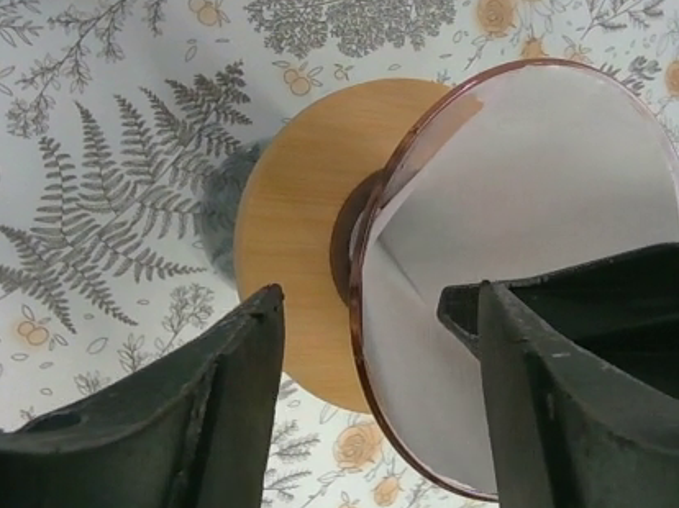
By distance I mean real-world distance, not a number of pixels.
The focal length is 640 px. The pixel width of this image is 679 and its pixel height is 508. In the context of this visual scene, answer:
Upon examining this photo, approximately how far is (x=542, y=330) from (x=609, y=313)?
0.073 meters

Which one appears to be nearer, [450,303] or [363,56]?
[450,303]

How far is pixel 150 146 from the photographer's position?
0.325 m

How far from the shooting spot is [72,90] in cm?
30.9

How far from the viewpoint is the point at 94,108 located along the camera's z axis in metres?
0.313

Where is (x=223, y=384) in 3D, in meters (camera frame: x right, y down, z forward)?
(-0.016, 0.019, 0.095)

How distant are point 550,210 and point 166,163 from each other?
0.202 meters

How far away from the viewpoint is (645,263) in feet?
0.551

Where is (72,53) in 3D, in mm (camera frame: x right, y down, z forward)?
(-125, -95, 306)

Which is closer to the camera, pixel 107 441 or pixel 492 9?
pixel 107 441

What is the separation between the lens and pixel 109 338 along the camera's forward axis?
330mm

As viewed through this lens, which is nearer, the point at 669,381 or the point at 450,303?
the point at 669,381

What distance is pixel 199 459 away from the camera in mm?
84

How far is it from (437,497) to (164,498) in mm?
382

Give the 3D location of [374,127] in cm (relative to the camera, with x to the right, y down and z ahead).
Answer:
(1.2, -4.3, 21.6)

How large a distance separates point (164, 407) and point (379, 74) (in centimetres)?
31.6

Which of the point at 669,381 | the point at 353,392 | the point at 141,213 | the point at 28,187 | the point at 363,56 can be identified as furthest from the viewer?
the point at 363,56

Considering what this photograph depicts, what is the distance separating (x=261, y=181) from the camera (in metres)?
0.204

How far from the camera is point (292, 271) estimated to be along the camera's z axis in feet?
0.696

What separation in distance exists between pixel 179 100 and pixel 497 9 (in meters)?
0.209

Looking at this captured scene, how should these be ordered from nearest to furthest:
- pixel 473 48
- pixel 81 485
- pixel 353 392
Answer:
pixel 81 485, pixel 353 392, pixel 473 48

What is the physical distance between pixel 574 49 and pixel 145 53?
0.923 feet

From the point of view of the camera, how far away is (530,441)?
0.304ft
